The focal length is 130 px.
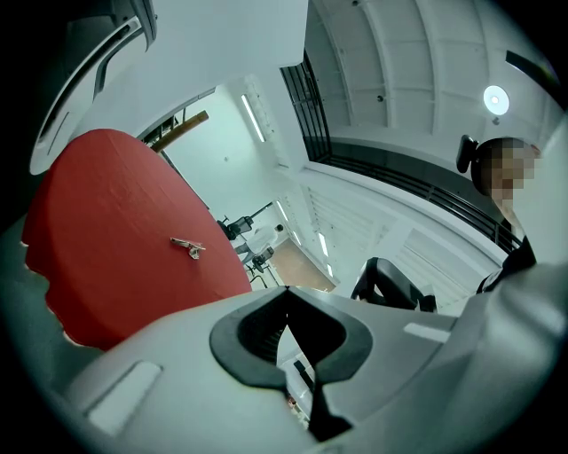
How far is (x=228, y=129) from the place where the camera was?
2.748 m

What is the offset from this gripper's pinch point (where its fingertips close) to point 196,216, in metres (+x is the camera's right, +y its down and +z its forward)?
(-0.495, -0.100, 0.552)

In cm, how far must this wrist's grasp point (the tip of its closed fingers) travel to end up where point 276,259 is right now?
560.0

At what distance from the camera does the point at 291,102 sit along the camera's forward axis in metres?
2.058

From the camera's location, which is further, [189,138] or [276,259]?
[276,259]

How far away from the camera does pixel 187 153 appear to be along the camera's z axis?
2578mm

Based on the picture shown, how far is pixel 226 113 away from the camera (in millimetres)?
2488

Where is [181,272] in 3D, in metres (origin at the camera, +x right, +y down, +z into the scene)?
(-0.295, 0.136, 0.315)

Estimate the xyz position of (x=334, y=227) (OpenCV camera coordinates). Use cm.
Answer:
(130.2, 6.0, 341.1)

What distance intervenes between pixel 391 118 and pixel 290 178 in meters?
3.706

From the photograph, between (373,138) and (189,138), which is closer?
(189,138)

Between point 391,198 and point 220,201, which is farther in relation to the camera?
point 220,201

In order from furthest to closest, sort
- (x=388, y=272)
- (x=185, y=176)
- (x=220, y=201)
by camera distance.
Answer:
(x=220, y=201) > (x=185, y=176) > (x=388, y=272)

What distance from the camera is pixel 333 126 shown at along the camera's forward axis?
14.622ft

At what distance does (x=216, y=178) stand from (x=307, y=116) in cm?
275.7

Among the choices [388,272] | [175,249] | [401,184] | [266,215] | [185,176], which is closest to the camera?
[388,272]

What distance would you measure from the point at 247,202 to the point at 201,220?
3.681m

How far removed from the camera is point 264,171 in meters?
3.886

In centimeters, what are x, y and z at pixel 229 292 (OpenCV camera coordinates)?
(-22.8, 27.8, 49.7)

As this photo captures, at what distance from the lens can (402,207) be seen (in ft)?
4.967

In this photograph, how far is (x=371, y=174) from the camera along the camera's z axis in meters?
2.636

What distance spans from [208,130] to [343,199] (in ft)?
11.128

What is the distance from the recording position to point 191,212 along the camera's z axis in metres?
0.620

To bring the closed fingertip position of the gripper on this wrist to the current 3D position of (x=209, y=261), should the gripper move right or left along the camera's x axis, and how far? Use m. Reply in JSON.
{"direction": "left", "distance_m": 0.328}

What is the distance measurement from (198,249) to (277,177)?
411.1 centimetres

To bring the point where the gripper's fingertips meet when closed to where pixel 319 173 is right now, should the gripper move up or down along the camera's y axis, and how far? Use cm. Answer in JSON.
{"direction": "up", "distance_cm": 115.9}

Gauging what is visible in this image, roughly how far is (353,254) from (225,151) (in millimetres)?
4145
